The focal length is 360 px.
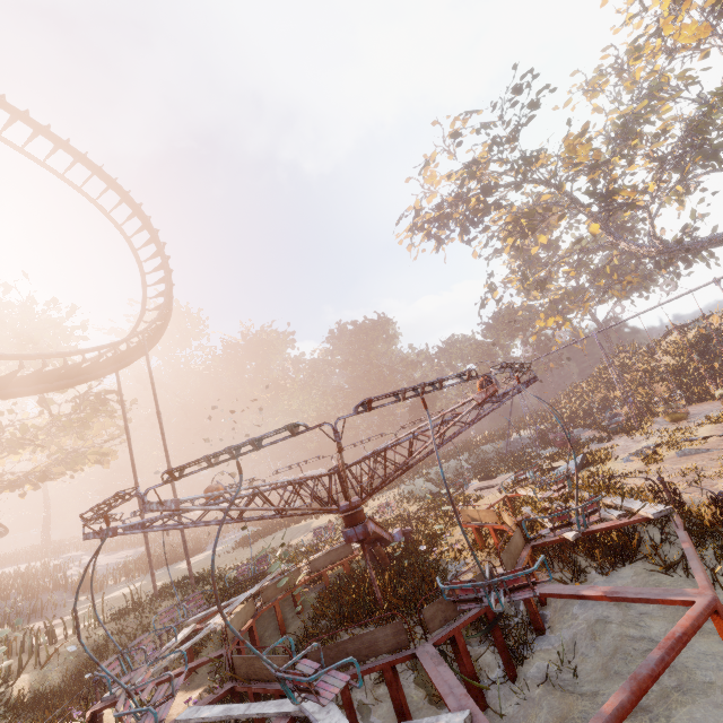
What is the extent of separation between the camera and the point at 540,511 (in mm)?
8781

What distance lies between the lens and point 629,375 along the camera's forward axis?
101 ft

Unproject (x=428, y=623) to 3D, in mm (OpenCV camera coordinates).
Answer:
(982, 3821, 5281)

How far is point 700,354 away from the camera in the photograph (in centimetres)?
2391

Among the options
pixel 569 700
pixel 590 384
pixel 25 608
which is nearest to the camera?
pixel 569 700

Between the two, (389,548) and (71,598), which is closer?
(389,548)

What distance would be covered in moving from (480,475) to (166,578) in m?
20.3

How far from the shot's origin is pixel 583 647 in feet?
17.8

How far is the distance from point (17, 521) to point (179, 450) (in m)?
33.7

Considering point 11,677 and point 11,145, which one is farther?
point 11,145

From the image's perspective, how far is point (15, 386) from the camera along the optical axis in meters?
12.5

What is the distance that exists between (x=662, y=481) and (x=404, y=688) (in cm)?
711

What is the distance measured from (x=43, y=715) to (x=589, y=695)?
14134mm

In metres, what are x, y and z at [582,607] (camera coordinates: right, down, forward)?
(3.67, 4.08, 6.01)

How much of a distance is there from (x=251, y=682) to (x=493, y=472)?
1983 cm

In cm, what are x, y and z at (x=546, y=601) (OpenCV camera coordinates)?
(343, 446, 671)

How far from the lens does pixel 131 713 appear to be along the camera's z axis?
425 cm

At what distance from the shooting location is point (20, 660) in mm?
11695

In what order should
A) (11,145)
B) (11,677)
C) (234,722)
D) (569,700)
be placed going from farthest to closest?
(11,145) → (11,677) → (234,722) → (569,700)

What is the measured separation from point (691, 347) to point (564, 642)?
27.5 m

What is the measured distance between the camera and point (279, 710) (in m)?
4.78

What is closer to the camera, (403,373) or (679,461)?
(679,461)

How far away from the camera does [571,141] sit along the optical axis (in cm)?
2847
